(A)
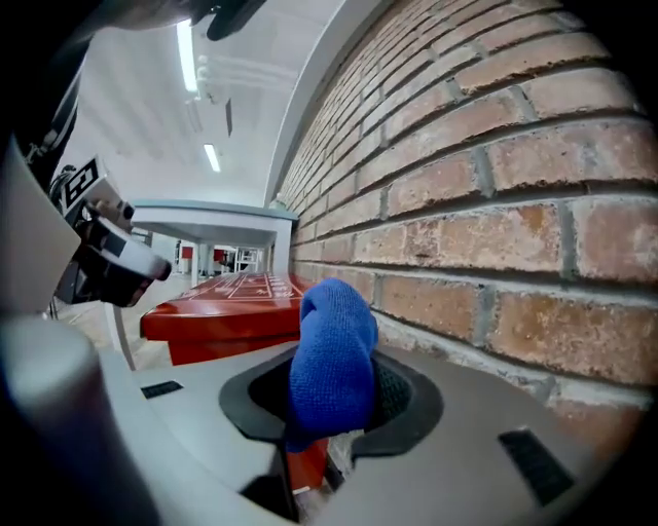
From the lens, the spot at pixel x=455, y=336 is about 99 millimetres away.
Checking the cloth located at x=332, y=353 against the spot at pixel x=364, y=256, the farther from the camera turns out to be the spot at pixel x=364, y=256.
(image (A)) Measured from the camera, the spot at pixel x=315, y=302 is 85 millimetres away.
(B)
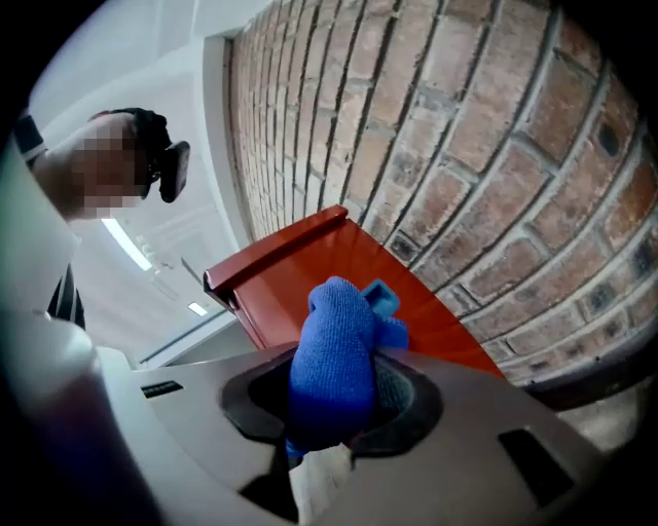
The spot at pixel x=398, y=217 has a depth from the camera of 213 millimetres.
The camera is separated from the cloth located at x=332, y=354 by 65 millimetres.
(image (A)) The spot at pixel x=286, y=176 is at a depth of 1185 millimetres.
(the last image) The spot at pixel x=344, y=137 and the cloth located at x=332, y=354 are 283 millimetres apart.
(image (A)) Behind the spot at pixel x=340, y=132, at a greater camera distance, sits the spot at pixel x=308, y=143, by 292 millimetres.
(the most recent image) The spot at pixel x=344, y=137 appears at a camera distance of 205 millimetres.
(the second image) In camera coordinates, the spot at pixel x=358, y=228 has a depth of 209 millimetres.
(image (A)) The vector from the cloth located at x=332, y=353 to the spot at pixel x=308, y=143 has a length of 830 millimetres.
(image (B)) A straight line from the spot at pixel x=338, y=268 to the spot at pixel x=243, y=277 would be 97 millimetres long.
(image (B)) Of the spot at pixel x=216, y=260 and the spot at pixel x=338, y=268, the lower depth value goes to the spot at pixel x=338, y=268.
